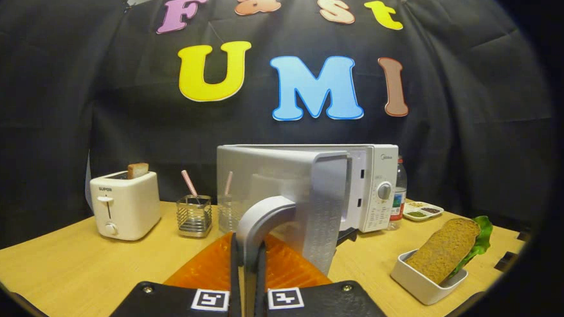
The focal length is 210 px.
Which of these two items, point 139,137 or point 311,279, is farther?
point 139,137

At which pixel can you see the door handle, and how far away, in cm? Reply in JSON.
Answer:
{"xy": [263, 219], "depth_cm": 11.7}

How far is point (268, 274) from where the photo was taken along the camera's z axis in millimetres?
90

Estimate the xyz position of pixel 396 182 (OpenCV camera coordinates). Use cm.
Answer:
(28.2, 6.9, 45.9)

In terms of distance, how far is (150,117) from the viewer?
713 millimetres

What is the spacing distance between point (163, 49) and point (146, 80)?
0.191 meters

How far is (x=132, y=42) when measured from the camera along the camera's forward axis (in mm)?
695

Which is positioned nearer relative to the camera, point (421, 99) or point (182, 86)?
point (182, 86)

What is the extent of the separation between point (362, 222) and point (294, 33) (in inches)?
33.63

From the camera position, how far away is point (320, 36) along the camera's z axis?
77.1 centimetres

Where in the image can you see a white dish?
(426,288)

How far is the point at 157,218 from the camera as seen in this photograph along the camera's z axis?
478 millimetres

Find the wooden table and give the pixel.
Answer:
(62, 272)

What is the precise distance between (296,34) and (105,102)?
3.082ft

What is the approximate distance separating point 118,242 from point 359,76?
1.005 meters

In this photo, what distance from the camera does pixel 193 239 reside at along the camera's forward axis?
40.9 centimetres

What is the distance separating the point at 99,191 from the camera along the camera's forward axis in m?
0.312

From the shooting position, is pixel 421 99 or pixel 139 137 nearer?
pixel 139 137

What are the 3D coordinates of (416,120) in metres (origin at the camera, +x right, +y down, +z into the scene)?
(0.626, -0.187, 0.812)

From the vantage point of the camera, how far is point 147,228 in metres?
0.399
